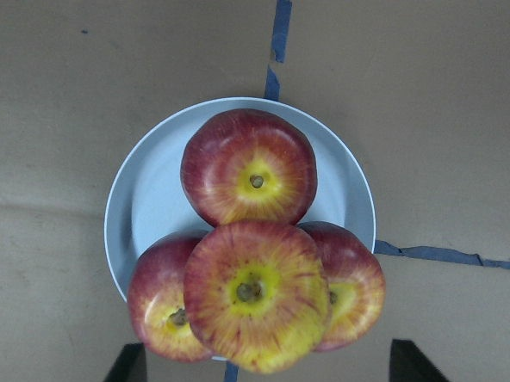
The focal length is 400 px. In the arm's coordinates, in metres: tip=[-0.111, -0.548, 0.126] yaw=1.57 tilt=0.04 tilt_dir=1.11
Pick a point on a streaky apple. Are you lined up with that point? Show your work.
Streaky apple: pixel (248, 163)
Where the gripper would land: (265, 351)
Error right in the image ≈ -0.002 m
Error up in the image ≈ 0.074 m
Image right, in the arm's axes = (cos(yaw), sin(yaw)) = (cos(1.57), sin(1.57)) = (0.001, 1.000)
Image up, in the arm's axes = (-sin(yaw), cos(yaw)) = (-1.000, 0.001)
Move = error right × image right + error up × image up = -0.002 × (0.001, 1.000) + 0.074 × (-1.000, 0.001) = (-0.074, -0.002) m
Goal = tip + move = (-0.111, -0.548) + (-0.074, -0.002) = (-0.185, -0.550) m
Distance to move = √((-0.074)² + (-0.002)²) = 0.074 m
Lined up (within 0.02 m)? 0.074 ≥ 0.02, so no
